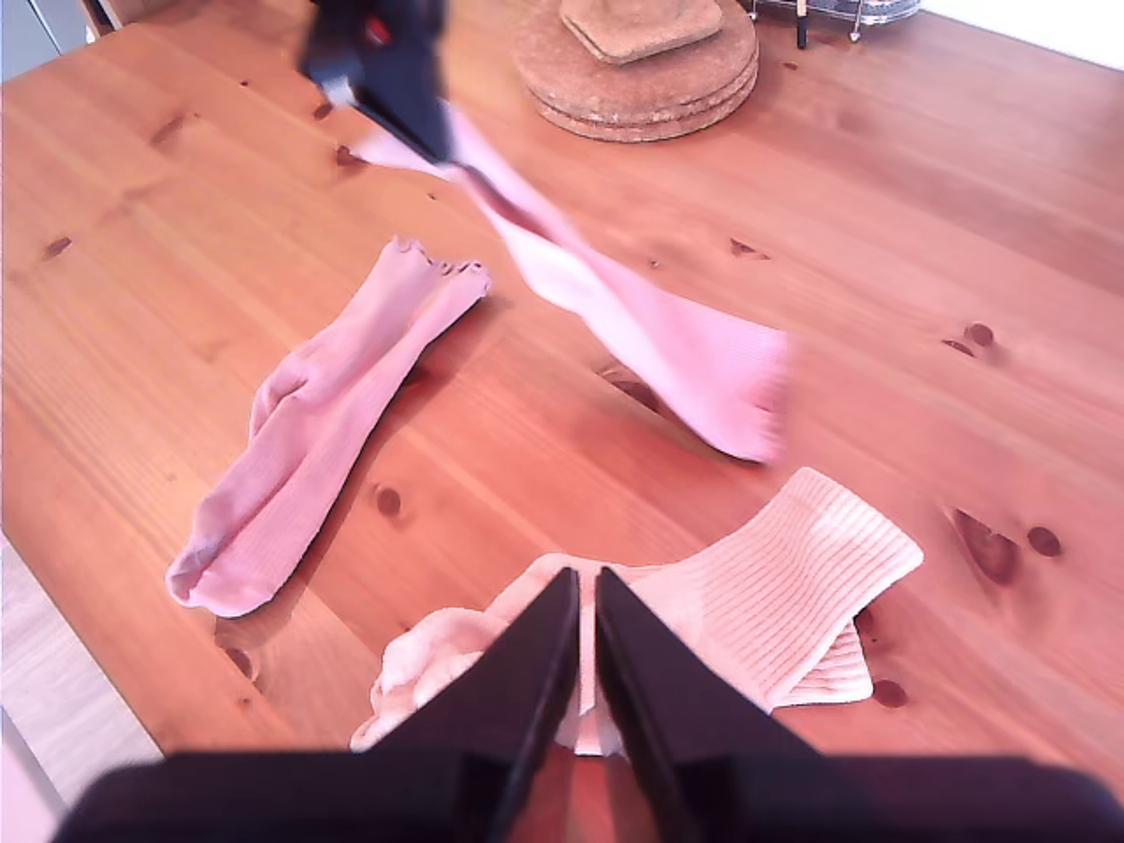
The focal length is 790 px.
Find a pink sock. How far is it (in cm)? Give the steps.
Pixel: (318, 408)
Edge pixels: (189, 604), (427, 260)
Size in the image = sqrt((427 - 189)**2 + (604 - 260)**2) = 418 px
Actual size ~ 22.5 cm
Depth = focal length * actual size / size in the image = 790 * 22.5 / 418 = 42.5 cm
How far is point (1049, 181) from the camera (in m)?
0.52
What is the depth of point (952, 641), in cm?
34.0
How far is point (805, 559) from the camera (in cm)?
34.2
